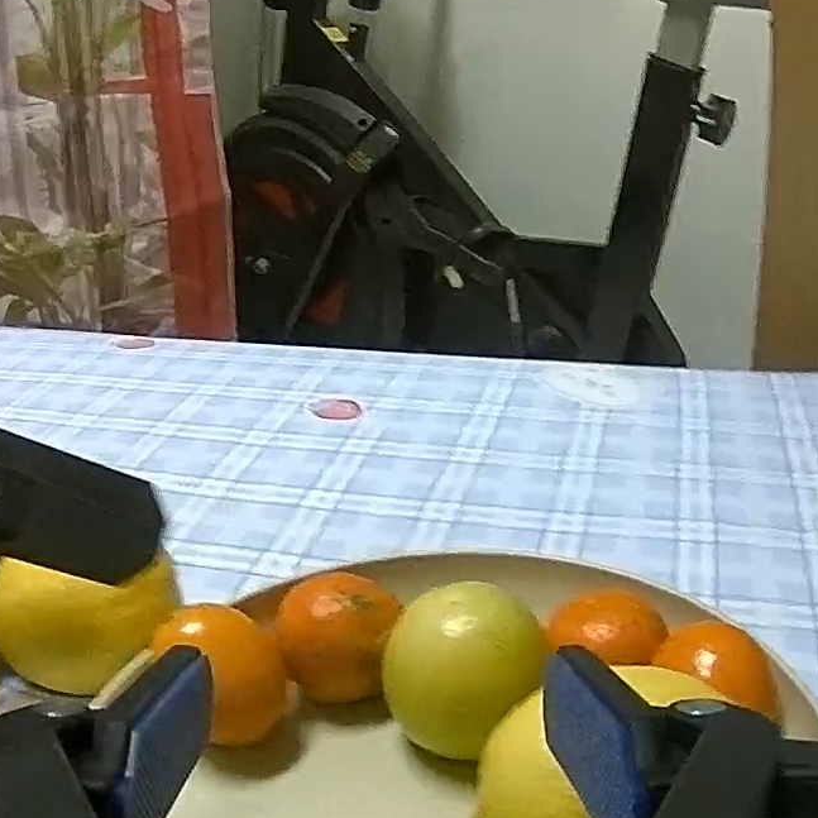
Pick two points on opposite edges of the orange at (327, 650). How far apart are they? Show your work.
Real size ≈ 3.8 cm
Opposite edges: (315, 700), (348, 573)
Size in pixels = √((348 − 315)² + (700 − 573)²) = 131 px
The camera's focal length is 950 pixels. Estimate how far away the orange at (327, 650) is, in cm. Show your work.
Distance from the camera = focal length × real size ÷ size in pixels = 950 × 3.8 ÷ 131 = 27.6 cm
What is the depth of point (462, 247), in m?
0.969
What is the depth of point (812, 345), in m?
0.611
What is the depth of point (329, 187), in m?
1.299
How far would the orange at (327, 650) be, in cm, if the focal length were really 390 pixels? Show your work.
Distance from the camera = focal length × real size ÷ size in pixels = 390 × 3.8 ÷ 131 = 11.3 cm
